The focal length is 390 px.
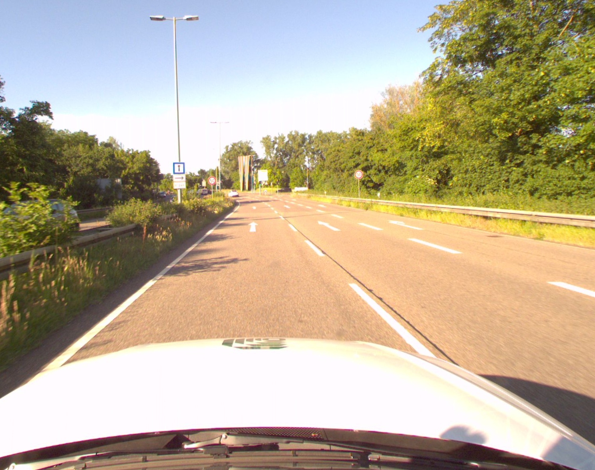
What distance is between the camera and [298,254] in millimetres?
9733

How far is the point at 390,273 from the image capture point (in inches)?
301

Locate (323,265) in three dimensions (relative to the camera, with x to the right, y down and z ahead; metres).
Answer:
(0.48, 0.60, 8.31)

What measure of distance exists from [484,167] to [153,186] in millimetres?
63081

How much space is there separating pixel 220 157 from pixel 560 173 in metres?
36.7

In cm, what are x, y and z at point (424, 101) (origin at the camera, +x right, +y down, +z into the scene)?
(1136, -1216, 3607)

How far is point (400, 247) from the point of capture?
11012mm

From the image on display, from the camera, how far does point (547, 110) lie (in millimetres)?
19456

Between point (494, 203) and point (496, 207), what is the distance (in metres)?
1.35

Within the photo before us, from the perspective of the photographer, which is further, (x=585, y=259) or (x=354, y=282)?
(x=585, y=259)

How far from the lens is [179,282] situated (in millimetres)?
6616

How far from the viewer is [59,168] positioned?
67.9m

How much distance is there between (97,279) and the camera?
5.95 metres

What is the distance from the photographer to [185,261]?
339 inches

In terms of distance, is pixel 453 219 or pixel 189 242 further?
pixel 453 219

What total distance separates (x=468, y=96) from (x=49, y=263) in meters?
23.9

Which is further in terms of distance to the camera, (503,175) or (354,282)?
(503,175)

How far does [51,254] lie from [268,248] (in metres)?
5.81

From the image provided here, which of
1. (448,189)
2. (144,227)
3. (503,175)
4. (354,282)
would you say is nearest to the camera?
(354,282)

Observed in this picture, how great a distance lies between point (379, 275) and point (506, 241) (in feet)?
22.1

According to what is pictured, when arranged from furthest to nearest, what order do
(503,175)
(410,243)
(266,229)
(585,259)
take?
(503,175)
(266,229)
(410,243)
(585,259)

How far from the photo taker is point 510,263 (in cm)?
879

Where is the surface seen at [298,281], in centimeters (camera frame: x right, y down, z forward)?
(-4, 76, 684)
